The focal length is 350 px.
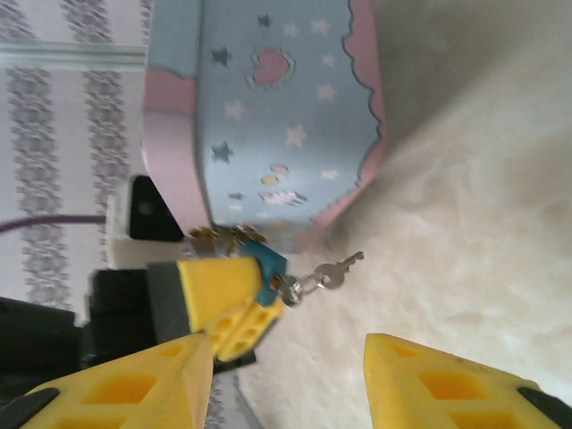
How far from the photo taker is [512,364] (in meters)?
0.132

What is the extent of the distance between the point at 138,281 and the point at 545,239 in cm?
19.2

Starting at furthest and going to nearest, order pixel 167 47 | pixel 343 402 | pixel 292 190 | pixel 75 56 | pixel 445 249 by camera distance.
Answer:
pixel 75 56 > pixel 343 402 > pixel 445 249 > pixel 292 190 > pixel 167 47

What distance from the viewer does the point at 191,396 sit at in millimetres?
77

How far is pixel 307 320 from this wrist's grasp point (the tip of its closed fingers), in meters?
0.238

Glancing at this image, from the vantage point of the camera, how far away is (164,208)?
22.6cm

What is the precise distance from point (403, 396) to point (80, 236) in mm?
779

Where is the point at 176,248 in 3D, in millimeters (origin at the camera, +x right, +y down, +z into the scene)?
(-72, 20, 231)

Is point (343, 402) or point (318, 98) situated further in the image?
point (343, 402)

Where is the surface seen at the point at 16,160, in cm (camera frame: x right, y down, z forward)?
(-53.0, -11.4, 68.3)

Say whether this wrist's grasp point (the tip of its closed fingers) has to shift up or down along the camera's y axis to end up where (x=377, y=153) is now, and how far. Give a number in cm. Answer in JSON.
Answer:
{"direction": "up", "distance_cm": 5.7}

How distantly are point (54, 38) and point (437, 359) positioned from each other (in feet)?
2.888

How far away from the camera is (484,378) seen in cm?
6.7

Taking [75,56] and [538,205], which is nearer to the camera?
[538,205]

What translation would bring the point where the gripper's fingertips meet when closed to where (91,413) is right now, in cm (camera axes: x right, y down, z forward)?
(-3.3, -0.3, -3.5)

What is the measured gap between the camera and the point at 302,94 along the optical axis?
0.111 meters

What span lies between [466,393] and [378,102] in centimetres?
8.7

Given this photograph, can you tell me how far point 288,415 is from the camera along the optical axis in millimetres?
420

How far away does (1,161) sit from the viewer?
0.675 m

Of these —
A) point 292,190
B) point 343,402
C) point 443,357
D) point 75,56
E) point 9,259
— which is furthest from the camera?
point 75,56

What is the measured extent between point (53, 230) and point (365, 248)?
698 millimetres

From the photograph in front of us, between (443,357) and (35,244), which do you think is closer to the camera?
(443,357)

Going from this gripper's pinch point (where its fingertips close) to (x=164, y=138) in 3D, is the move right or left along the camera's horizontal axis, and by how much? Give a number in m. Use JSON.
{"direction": "left", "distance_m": 0.037}

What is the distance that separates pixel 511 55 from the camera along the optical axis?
11.9 cm

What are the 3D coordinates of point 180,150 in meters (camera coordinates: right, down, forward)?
(-0.032, -0.021, 0.106)

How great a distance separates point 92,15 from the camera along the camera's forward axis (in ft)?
2.114

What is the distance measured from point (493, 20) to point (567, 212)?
0.235 feet
